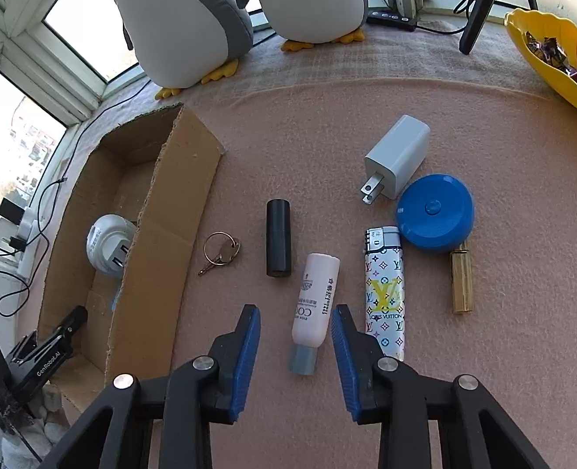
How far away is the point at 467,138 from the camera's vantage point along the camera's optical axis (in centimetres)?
16.8

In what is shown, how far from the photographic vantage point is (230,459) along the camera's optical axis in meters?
0.142

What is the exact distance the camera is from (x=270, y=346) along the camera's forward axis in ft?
0.545

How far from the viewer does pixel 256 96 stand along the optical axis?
0.263m

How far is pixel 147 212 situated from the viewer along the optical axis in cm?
16.1

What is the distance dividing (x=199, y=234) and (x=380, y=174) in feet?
0.486

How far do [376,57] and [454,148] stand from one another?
14.4 centimetres

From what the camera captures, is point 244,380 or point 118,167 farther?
point 118,167

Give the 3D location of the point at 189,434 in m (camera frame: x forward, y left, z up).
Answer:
(0.046, 0.023, -0.045)

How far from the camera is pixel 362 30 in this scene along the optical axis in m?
0.263

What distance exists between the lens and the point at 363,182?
0.607 ft

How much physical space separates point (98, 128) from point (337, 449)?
0.650 meters

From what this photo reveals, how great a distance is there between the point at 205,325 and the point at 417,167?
0.189 m

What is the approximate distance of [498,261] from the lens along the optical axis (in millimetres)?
133

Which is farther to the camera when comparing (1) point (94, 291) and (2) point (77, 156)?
(2) point (77, 156)

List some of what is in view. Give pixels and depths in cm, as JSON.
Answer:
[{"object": "pink worktop", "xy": [513, 245], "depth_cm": 13.2}, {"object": "white tube", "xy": [316, 308], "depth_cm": 14.7}, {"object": "box", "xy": [171, 218], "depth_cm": 18.3}]

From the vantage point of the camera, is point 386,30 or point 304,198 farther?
point 386,30

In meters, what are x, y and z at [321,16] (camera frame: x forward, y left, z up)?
(0.227, -0.034, 0.242)
